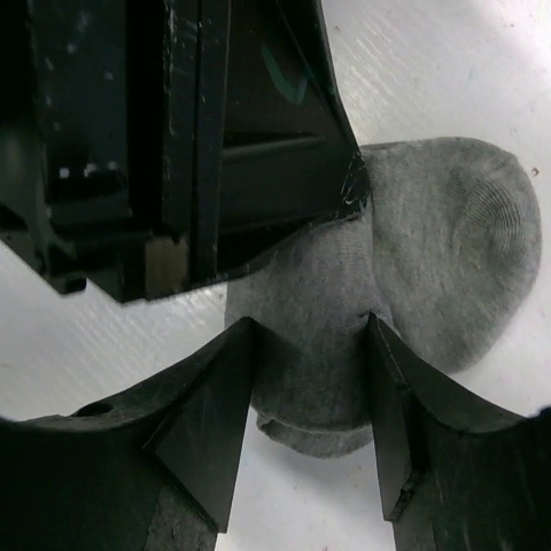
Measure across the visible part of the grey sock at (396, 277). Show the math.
Physical size ~ 11.1 cm
Opposite edges: (260, 414), (515, 159)
Size in the image = sqrt((515 - 260)**2 + (414 - 159)**2) = 361 px
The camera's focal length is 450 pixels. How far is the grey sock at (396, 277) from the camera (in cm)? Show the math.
Distance = focal length * physical size / size in the image = 450 * 11.1 / 361 = 13.8 cm
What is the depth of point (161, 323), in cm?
16.7
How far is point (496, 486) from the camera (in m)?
0.043
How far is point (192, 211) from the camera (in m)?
0.068
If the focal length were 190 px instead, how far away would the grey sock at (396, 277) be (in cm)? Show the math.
Distance = focal length * physical size / size in the image = 190 * 11.1 / 361 = 5.8 cm
